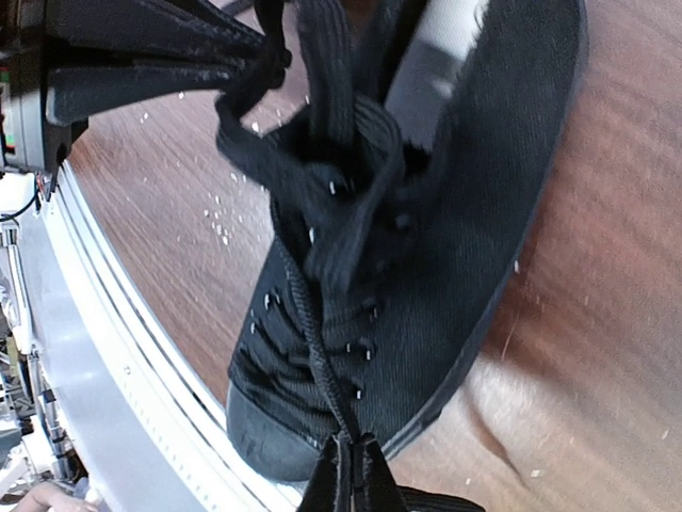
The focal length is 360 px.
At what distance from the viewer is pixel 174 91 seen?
0.10 m

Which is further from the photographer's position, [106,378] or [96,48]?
[106,378]

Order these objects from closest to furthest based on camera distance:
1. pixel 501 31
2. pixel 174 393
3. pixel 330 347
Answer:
pixel 501 31 → pixel 330 347 → pixel 174 393

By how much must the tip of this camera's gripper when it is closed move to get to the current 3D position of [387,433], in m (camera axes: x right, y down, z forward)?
(0.013, 0.012, 0.030)

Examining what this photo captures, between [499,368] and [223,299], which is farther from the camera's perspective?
[223,299]

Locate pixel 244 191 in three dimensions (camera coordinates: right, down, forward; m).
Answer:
(-0.055, -0.034, 0.188)

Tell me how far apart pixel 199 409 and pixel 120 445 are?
0.763 feet

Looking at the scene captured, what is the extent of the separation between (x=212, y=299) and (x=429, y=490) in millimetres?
164

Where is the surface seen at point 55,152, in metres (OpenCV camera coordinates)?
(-0.100, -0.035, 0.094)

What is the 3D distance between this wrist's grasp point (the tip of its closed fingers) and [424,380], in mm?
35

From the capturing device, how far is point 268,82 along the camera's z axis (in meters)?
0.11

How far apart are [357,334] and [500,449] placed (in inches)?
3.49

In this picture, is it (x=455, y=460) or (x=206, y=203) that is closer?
(x=455, y=460)

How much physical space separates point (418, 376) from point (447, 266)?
0.129 feet

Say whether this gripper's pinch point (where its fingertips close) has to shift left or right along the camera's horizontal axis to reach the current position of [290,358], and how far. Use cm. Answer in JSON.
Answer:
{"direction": "left", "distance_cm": 2.0}

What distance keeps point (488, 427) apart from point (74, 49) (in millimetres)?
201

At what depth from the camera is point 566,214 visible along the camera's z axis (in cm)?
11.2

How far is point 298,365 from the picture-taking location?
0.383ft

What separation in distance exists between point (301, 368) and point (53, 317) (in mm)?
552

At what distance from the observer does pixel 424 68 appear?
0.11m

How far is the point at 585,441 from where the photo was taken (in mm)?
111

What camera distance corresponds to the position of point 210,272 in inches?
8.25

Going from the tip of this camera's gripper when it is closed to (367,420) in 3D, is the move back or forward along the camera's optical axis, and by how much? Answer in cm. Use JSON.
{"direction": "forward", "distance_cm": 2.8}

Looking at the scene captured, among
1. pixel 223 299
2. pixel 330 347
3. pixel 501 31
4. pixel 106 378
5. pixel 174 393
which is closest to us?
pixel 501 31

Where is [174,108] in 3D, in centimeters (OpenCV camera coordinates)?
(-12.0, -10.2, 22.0)

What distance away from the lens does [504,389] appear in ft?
0.42

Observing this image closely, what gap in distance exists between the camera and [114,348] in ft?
0.98
